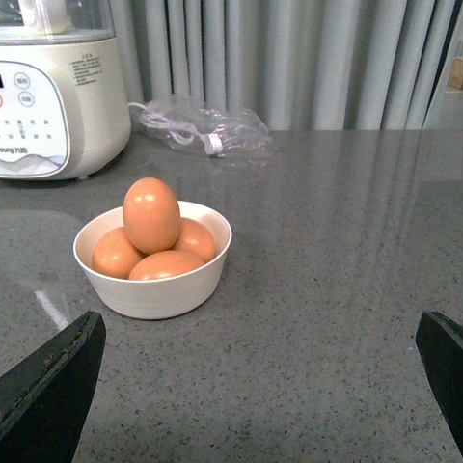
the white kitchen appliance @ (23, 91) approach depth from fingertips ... 35.8 centimetres
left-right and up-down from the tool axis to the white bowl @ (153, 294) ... left: 5.3 centimetres, then down: 8.9 centimetres
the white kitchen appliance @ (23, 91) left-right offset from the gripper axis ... left: 22.4 centimetres
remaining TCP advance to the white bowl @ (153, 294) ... 12.2 centimetres
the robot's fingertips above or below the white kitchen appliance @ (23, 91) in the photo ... below
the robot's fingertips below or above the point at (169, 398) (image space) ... above
